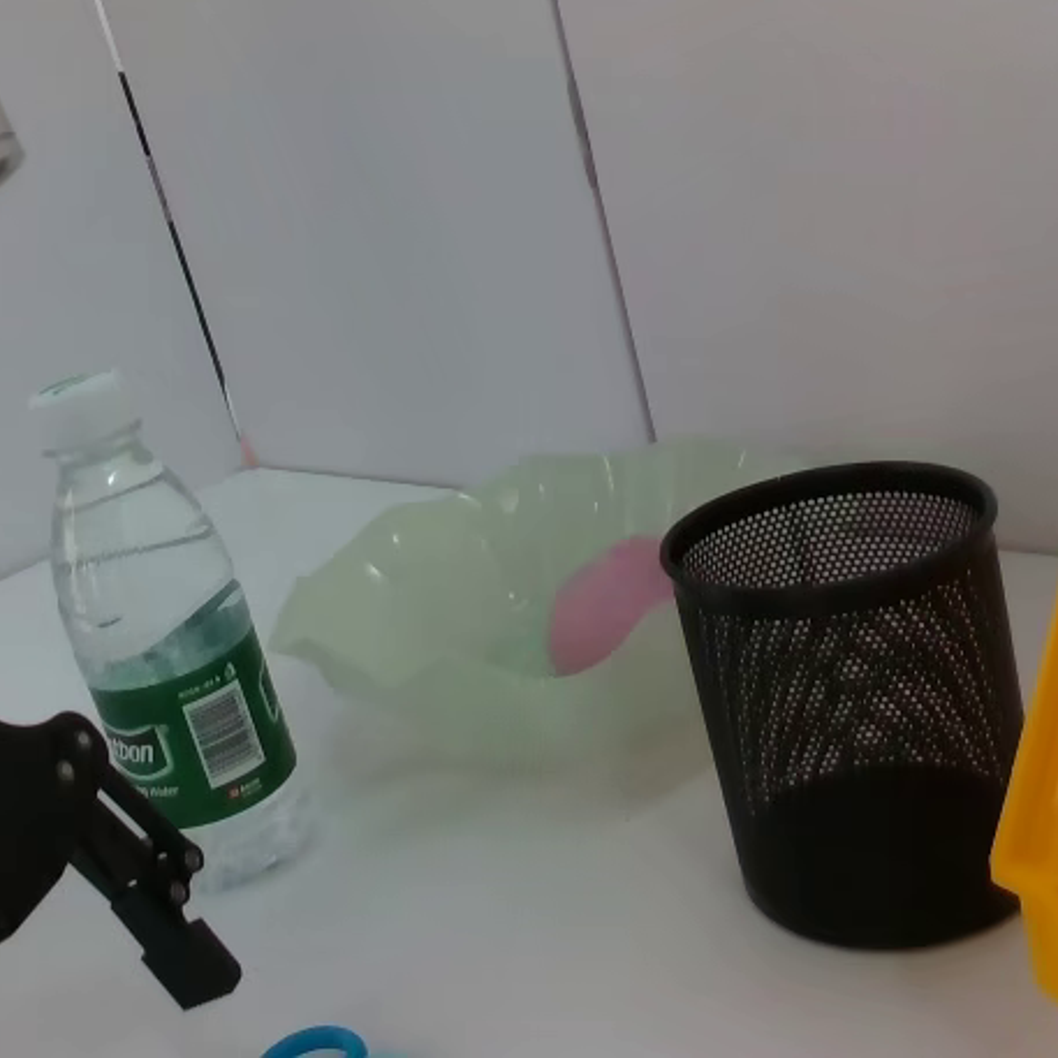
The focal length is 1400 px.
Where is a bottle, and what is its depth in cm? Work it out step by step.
Pixel: (156, 612)
Edges: (71, 380), (250, 877)
Apparent size = √((250 − 71)² + (877 − 380)²) = 528 px
Actual size ≈ 17.6 cm
Depth = focal length × actual size / apparent size = 1400 × 17.6 / 528 = 46.7 cm
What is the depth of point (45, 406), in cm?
43.9
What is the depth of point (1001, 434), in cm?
52.9
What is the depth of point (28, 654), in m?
0.764
